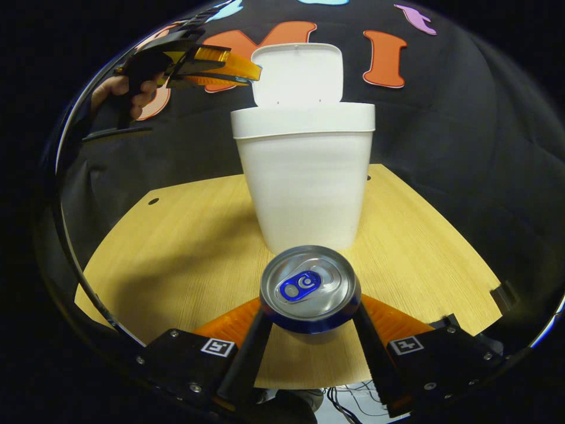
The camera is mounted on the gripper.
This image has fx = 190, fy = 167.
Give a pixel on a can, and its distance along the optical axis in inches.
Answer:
(309,288), 3.9 in
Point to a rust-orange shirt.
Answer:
I can't spot any rust-orange shirt.
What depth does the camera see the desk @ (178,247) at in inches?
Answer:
12.5 in
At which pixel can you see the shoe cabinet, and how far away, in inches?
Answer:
I can't spot any shoe cabinet.
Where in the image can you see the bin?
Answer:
(306,177)
